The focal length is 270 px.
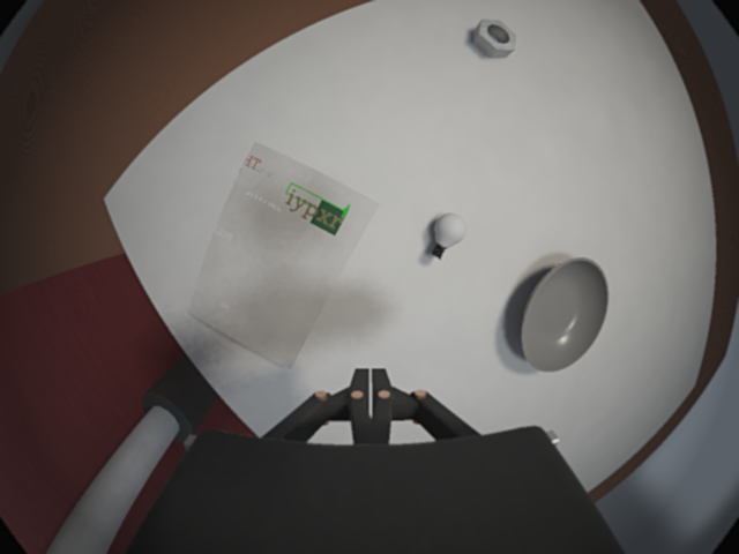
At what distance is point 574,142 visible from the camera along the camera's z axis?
0.701 ft

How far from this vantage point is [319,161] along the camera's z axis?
0.22 meters

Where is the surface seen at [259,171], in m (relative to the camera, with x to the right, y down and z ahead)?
(-0.091, -0.088, 0.203)

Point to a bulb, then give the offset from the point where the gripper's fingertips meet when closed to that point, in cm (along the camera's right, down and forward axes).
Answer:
[448, 233], offset (6.3, -8.4, 7.9)

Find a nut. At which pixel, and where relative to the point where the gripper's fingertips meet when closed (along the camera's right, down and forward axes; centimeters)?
(497, 32), offset (12.8, -29.7, 4.5)

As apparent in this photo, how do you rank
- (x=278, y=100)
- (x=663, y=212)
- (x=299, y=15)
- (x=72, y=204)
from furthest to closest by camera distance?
(x=72, y=204) → (x=299, y=15) → (x=663, y=212) → (x=278, y=100)

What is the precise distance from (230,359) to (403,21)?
1.288ft

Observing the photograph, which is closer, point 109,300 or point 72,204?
point 109,300

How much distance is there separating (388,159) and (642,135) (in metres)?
0.38

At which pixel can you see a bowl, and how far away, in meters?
[565,314], 0.258 meters

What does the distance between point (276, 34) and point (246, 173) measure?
104.1cm

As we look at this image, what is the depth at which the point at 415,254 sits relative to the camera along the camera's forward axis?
24.0 centimetres

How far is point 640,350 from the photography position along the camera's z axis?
291mm

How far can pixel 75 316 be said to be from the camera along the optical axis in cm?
24.9

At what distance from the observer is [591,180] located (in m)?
0.22

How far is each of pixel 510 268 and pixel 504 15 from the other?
0.945 feet

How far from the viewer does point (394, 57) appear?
193 mm

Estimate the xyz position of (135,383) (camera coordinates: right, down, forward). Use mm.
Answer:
(-392, 179, 316)

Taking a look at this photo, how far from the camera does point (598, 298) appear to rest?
23.5 centimetres
